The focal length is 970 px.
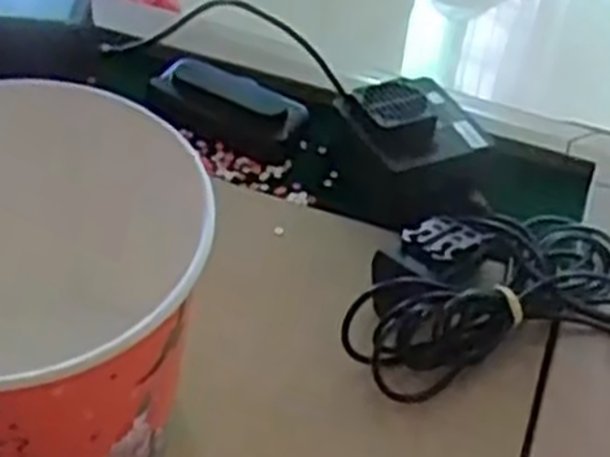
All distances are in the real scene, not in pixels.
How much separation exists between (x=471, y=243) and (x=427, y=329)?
5.4 cm

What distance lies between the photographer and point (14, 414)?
34.0 centimetres

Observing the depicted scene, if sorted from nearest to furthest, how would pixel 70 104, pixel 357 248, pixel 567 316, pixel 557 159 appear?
pixel 70 104, pixel 567 316, pixel 357 248, pixel 557 159

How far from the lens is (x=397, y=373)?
0.495 metres

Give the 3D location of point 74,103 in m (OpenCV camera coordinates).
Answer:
(-0.100, -0.055, 0.418)

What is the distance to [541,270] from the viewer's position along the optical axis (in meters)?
0.532

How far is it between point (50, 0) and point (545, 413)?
42.2 cm

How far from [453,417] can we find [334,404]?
0.059 metres

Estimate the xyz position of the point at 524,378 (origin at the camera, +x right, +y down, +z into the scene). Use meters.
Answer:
(0.111, 0.076, 0.502)

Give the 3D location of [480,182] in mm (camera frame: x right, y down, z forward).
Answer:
(100, -26, 562)

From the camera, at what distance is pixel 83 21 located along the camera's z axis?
2.108 feet

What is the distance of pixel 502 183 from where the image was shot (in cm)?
56.6

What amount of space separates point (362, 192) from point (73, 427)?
26.4 cm

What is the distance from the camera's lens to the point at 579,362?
0.544 m

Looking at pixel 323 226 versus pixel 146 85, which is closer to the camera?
pixel 323 226

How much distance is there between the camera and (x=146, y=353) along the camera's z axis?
357 mm

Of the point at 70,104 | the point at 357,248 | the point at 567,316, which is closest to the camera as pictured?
the point at 70,104

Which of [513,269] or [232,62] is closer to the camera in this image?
[513,269]

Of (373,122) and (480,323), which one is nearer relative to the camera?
(480,323)

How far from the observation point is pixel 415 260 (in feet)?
1.660

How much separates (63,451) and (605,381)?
31.7 cm

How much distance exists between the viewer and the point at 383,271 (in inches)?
20.06

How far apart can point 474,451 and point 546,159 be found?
217mm
